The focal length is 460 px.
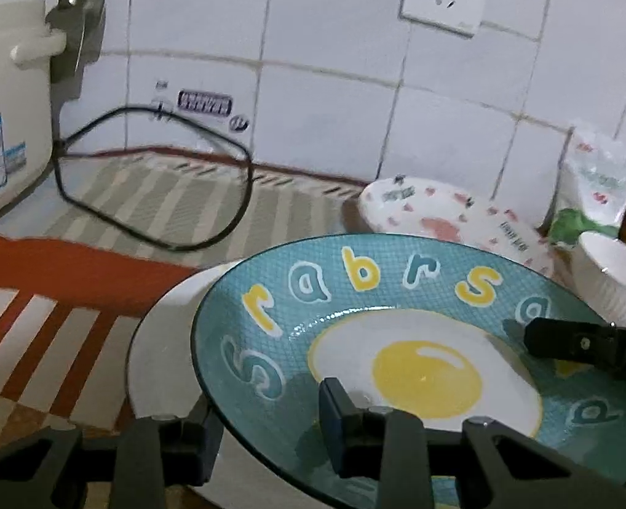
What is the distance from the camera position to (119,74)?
0.471 m

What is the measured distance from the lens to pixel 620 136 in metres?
0.495

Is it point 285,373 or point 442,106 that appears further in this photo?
point 442,106

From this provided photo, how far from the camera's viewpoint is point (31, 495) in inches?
2.22

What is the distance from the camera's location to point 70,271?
0.319 meters

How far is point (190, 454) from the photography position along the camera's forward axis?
0.094 m

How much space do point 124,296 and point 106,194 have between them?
6.26 inches

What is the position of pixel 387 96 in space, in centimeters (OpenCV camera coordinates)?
(8.5, -17.7, 49.0)

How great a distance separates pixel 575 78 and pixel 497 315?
1.300ft

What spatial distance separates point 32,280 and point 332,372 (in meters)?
0.243

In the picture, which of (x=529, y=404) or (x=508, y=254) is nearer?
(x=529, y=404)

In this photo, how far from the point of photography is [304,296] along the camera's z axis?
23.4 cm

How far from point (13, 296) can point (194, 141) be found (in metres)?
0.296

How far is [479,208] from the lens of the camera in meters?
0.499

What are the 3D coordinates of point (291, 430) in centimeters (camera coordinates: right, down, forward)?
(-0.7, 6.4, 16.0)

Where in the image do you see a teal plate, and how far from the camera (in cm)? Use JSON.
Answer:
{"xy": [387, 301], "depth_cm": 25.1}

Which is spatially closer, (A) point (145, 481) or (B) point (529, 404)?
(A) point (145, 481)

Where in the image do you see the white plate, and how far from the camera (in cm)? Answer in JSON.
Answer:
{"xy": [165, 338], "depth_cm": 24.2}

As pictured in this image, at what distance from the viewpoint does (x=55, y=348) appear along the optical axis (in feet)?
0.835
